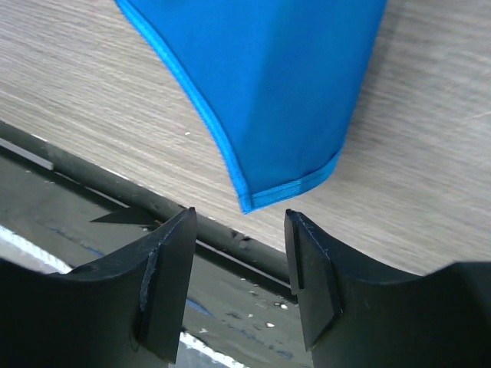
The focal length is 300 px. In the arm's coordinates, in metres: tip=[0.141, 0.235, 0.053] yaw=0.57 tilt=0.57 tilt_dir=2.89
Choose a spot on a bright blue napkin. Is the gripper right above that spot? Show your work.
Bright blue napkin: at (270, 70)
Going straight down, the gripper lands at: (255, 202)
Error right in the image: about 0.002 m
Error up in the image: about 0.068 m
Image right, in the arm's axes = (cos(yaw), sin(yaw)) = (cos(0.57), sin(0.57)) = (0.842, 0.540)
Image up, in the arm's axes = (-sin(yaw), cos(yaw)) = (-0.540, 0.842)
Move = error right * image right + error up * image up = 0.002 * (0.842, 0.540) + 0.068 * (-0.540, 0.842) = (-0.035, 0.058) m
Goal = tip + move = (0.141, 0.235) + (-0.035, 0.058) = (0.106, 0.293) m
Distance to move = sqrt((-0.035)^2 + 0.058^2) = 0.068 m
Lined up (within 0.02 m)? 0.068 >= 0.02, so no
